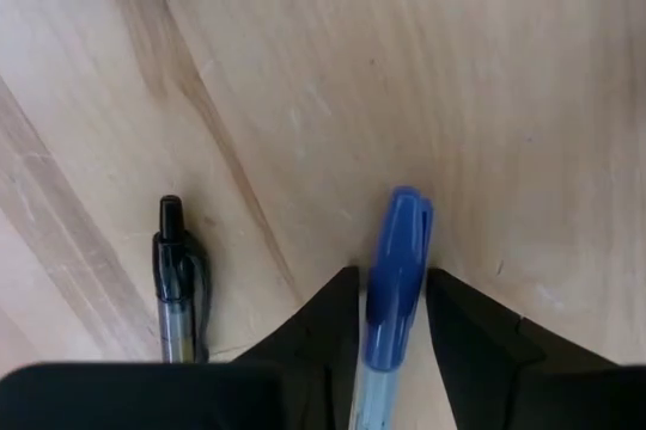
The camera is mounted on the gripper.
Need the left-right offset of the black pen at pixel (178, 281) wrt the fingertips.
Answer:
It's 5.7 cm to the left.
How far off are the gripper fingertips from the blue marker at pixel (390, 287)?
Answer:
It's 1.2 cm.
